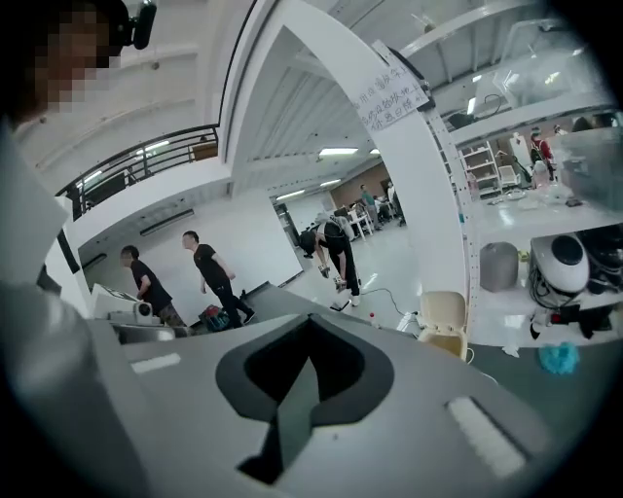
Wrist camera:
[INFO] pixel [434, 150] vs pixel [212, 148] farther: pixel [212, 148]
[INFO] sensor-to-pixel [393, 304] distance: 173 cm
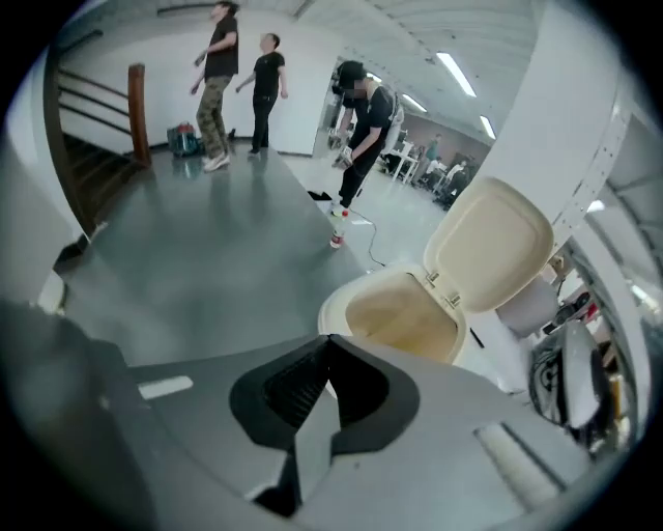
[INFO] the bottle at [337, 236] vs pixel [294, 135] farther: pixel [294, 135]
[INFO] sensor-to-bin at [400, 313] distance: 39 cm
